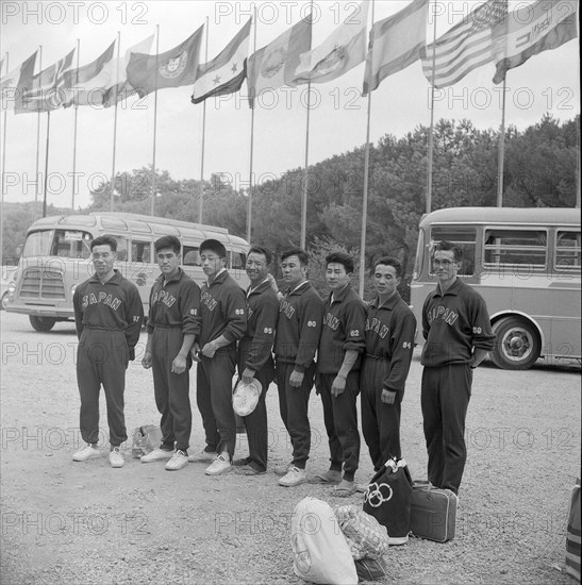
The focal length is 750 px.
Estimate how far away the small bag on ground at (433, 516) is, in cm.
464.5
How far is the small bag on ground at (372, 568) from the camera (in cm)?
406.2
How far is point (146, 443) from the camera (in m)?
6.484
